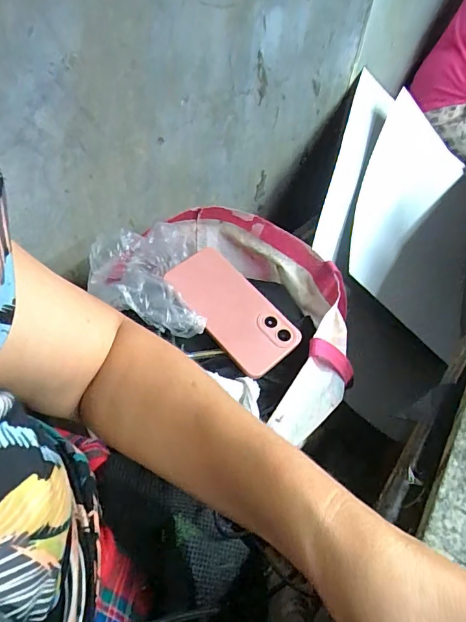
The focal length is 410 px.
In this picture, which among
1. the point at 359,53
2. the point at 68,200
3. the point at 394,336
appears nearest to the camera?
the point at 68,200

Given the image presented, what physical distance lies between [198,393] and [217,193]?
0.555m

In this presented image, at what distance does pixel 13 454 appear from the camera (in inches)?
8.24

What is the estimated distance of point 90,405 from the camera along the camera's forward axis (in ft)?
0.939

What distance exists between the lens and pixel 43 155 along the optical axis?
0.479 m

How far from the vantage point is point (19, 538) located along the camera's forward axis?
0.193 metres

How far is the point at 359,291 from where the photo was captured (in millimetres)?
693

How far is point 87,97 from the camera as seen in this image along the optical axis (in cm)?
47.5

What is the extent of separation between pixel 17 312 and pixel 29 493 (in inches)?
3.55

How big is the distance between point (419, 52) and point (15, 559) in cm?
132.8

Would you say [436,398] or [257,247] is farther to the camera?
[257,247]

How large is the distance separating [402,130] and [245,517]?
87.1cm

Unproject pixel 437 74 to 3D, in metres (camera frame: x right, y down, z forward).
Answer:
(0.484, -0.557, 0.972)

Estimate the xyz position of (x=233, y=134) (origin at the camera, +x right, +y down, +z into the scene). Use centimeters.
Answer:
(0.2, -30.3, 70.5)

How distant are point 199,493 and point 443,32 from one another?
1.312m

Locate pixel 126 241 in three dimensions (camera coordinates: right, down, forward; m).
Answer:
(-0.129, -0.085, 0.502)

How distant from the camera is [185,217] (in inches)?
21.55

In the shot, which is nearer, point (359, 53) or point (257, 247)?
point (257, 247)

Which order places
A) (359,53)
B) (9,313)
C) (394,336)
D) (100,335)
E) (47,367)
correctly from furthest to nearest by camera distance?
(359,53) → (394,336) → (100,335) → (47,367) → (9,313)

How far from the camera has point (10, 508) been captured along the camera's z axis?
19.2cm

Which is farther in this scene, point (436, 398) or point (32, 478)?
point (436, 398)

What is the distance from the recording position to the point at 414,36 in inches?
39.82

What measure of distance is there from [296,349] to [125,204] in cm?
34.6
